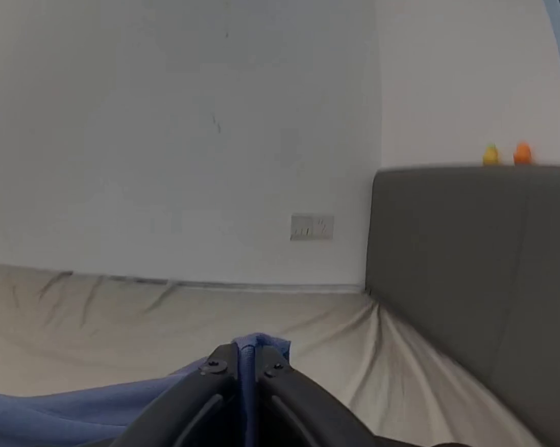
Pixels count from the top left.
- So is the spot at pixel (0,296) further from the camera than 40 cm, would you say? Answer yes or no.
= yes
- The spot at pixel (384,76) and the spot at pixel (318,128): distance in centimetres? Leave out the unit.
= 37.7
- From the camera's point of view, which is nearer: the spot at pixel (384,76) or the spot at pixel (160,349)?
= spot at pixel (160,349)
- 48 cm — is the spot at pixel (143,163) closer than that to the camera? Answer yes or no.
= no
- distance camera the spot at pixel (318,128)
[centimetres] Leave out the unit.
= 109.9
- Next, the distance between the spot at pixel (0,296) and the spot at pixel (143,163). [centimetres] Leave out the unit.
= 76.0
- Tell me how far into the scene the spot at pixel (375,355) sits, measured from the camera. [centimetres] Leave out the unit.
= 66.3
